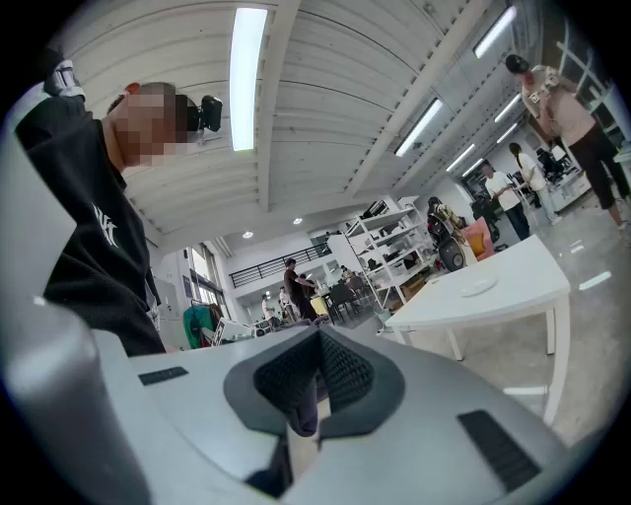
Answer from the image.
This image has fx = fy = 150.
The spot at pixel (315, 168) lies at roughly 2.46 meters from the camera.
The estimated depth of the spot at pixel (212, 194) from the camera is 1.93 meters.
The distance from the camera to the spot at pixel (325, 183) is 3.01 meters.
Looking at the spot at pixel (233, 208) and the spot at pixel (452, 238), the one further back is the spot at pixel (233, 208).
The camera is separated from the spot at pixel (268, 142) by 1.46 meters.
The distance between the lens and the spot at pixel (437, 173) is 4.53 meters.
